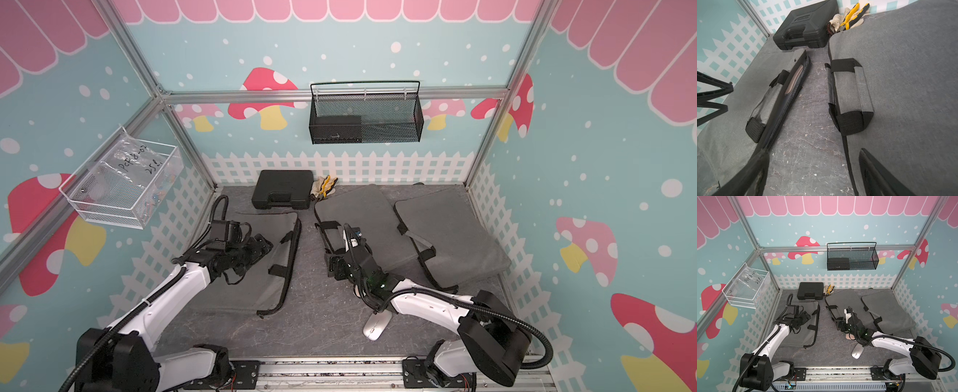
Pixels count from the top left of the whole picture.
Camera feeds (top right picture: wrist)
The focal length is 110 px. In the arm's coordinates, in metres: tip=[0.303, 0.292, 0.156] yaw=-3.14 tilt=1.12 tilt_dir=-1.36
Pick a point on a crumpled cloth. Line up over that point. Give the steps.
Crumpled cloth: at (836, 21)
Going straight down, the gripper lands at: (845, 170)
Error right in the picture ≈ 0.040 m (measured parallel to the ground, though from here the point appears left of the landing spot)
Error up in the picture ≈ 0.403 m
Picture right, in the arm's axes = (cos(yaw), sin(yaw)) = (cos(-3.14), sin(-3.14)) = (-1.000, -0.002)
Picture up, in the arm's axes = (-sin(yaw), cos(yaw)) = (0.002, -1.000)
Move = error right × picture right + error up × picture up = 0.040 × (-1.000, -0.002) + 0.403 × (0.002, -1.000) = (-0.039, -0.403) m
Goal = tip + move = (0.303, 0.292) + (-0.039, -0.403) = (0.264, -0.111) m
Distance to move = √((-0.039)² + (-0.403)²) = 0.405 m
Lined up to begin with (within 0.02 m)? 0.405 ≥ 0.02, so no
